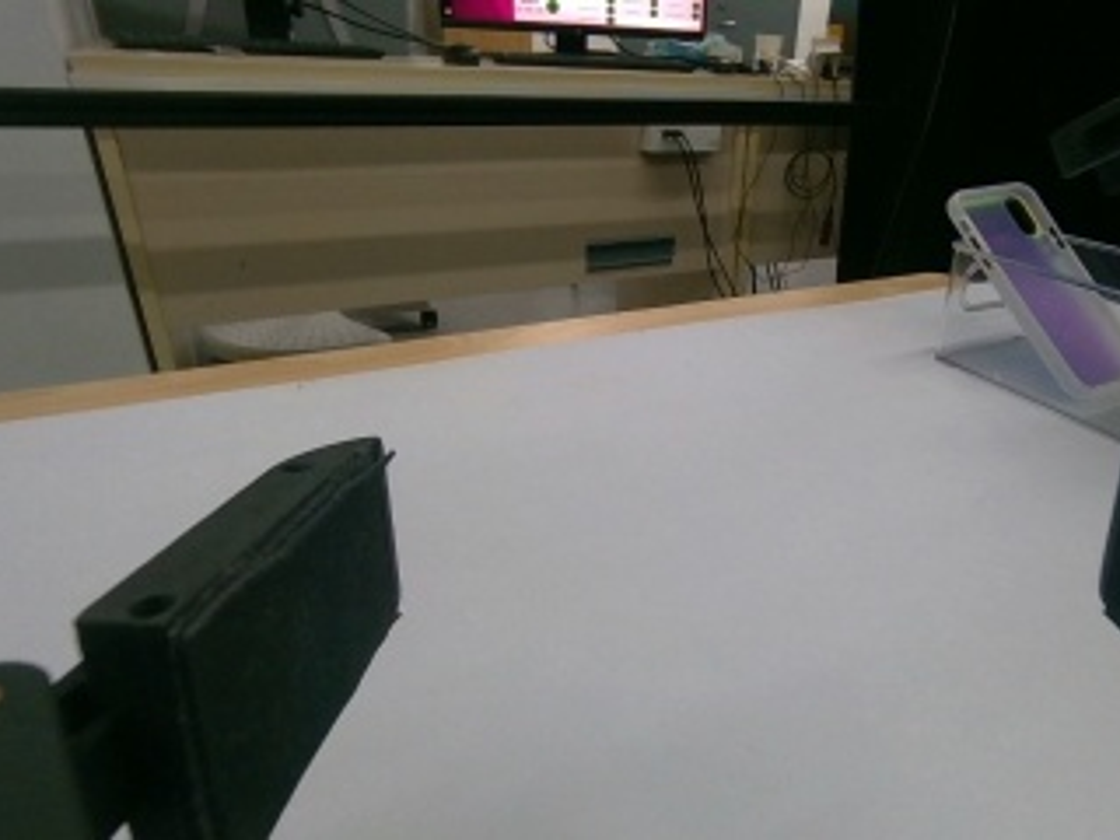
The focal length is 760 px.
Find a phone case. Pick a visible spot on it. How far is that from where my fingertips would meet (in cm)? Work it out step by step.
Where the fingertips would meet: at (735, 463), depth ≈ 11.2 cm
Phone case: at (1002, 218), depth ≈ 46.8 cm
Forward = object depth - fingertip depth = 46.8 - 11.2 = 35.6 cm
Right of the fingertips ≈ 20.0 cm
Down from the fingertips ≈ -13.1 cm
Total distance = √(forward² + right² + down²) = √(35.6² + 20.0² + (-13.1)²) = 42.9 cm
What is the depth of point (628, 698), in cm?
21.6
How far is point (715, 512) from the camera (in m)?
0.306
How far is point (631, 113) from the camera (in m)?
1.169
